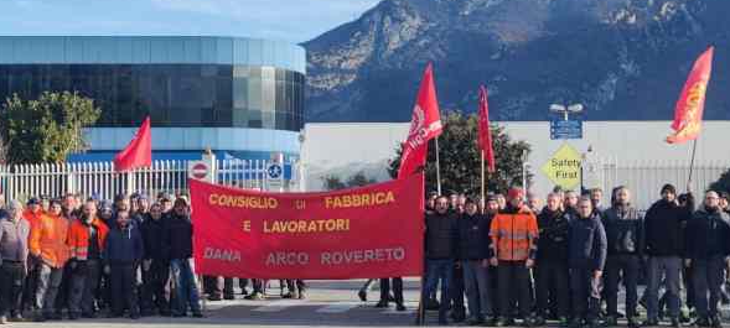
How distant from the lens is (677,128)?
20.1 metres

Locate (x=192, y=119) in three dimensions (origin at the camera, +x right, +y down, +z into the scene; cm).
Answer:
(-1016, -263, 6611)

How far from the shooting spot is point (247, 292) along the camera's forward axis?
2113 cm

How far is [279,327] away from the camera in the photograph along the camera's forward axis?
14.7 meters

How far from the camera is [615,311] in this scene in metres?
15.1

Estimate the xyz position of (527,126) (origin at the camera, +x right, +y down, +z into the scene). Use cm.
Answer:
(721, -165, 4979)

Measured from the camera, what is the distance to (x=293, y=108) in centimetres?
7086

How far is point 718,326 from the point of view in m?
14.8

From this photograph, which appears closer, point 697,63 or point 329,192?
point 329,192

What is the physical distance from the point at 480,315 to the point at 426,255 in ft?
3.86

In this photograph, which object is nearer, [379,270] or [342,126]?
[379,270]

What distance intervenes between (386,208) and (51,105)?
36550 mm

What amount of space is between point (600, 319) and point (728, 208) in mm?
2517

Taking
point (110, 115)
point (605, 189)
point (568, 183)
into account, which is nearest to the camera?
point (568, 183)

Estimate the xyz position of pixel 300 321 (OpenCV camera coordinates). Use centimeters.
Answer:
(-90, 219, 1560)

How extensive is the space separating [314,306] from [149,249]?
3051 millimetres

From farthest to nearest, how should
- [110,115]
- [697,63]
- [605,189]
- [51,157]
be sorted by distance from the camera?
[110,115] → [51,157] → [605,189] → [697,63]

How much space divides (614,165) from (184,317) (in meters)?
16.6

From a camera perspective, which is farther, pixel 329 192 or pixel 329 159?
pixel 329 159

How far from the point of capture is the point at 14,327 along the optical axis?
48.9 feet

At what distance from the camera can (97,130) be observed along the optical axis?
213 ft

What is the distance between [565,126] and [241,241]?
14.2 m

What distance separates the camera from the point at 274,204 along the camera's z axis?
53.7 ft
